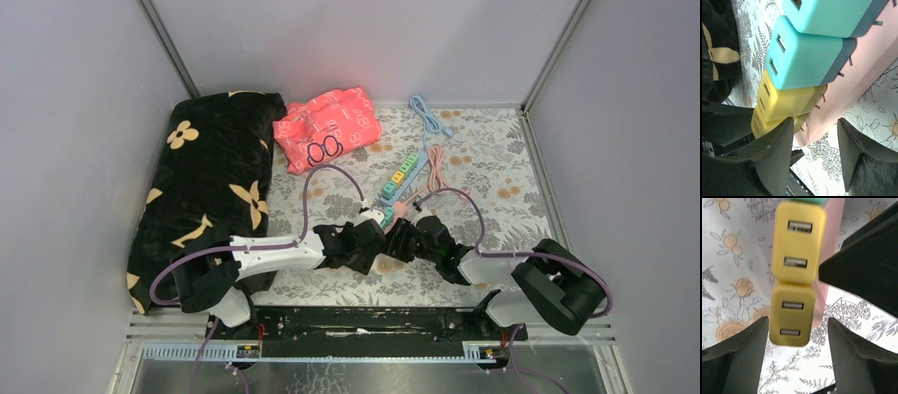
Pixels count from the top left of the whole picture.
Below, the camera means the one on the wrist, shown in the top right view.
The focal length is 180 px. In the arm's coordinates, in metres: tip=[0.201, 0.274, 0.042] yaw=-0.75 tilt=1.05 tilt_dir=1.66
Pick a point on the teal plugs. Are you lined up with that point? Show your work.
Teal plugs: at (805, 57)
Spot straight below the gripper: (823, 119)
Gap right in the picture ≈ 0.031 m (measured in the arm's xy plane; from this camera angle, the point appears left of the landing spot)
Gap up in the picture ≈ 0.053 m
Picture right, in the arm's axes = (cos(yaw), sin(yaw)) = (cos(-0.75), sin(-0.75)) = (0.732, -0.682)
Picture up, in the arm's axes = (-sin(yaw), cos(yaw)) = (0.682, 0.732)
Move = gap right × picture right + gap up × picture up = 0.031 × (0.732, -0.682) + 0.053 × (0.682, 0.732) = (0.059, 0.018) m
Goal = tip + move = (0.201, 0.274) + (0.059, 0.018) = (0.260, 0.292) m
Distance to move = √(0.059² + 0.018²) = 0.062 m
Lined up (within 0.02 m)? 0.062 ≥ 0.02, so no
